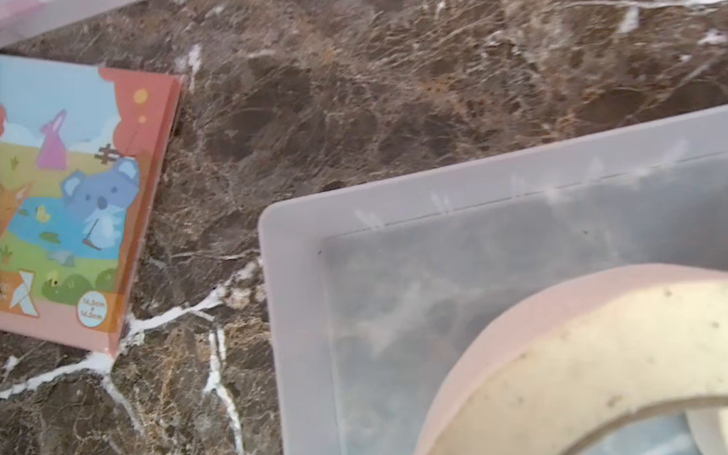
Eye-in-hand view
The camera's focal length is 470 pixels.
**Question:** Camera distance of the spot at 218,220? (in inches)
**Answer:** The range from the camera to the spot at 218,220 is 10.7in.

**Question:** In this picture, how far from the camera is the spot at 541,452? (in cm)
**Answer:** In this image, the depth of the spot at 541,452 is roughly 6.3cm.

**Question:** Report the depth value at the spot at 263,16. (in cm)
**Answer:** Looking through the camera, the spot at 263,16 is about 29.1cm away.

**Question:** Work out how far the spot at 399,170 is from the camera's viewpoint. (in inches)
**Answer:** From the viewpoint of this photo, the spot at 399,170 is 9.7in away.

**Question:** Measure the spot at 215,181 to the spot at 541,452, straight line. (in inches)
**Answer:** Measured point to point, the spot at 215,181 and the spot at 541,452 are 9.6in apart.

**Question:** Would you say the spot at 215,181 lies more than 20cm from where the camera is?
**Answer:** yes

